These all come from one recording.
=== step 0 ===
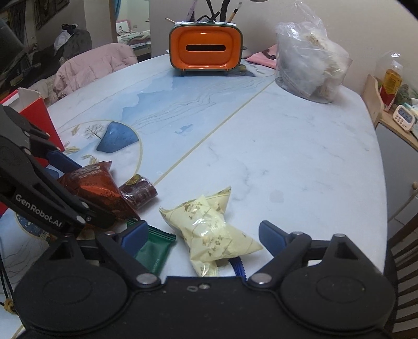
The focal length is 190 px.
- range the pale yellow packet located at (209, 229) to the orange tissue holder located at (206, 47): 457 mm.
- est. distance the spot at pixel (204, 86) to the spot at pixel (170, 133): 197 mm.
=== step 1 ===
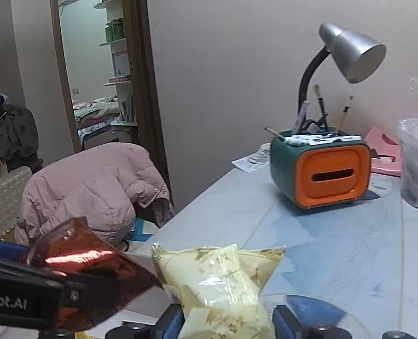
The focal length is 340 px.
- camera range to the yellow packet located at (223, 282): 136 mm.
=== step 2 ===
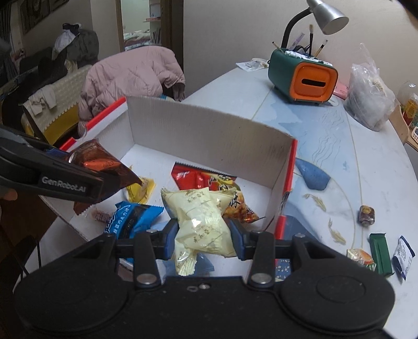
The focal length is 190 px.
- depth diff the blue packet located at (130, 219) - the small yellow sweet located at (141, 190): -59 mm.
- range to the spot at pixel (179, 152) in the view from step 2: 333 mm.
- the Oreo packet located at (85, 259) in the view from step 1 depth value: 175 mm.
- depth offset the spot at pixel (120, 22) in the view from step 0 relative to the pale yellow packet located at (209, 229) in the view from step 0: 2866 mm.
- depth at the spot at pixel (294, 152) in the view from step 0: 272 mm.
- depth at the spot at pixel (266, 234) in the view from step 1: 634 mm.
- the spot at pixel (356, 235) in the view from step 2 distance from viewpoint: 248 mm.
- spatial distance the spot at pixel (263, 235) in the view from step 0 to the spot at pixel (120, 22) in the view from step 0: 4948 mm.
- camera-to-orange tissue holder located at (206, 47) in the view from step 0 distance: 412 mm.
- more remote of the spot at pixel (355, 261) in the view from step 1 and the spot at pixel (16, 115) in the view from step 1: The spot at pixel (16, 115) in the view from step 1.
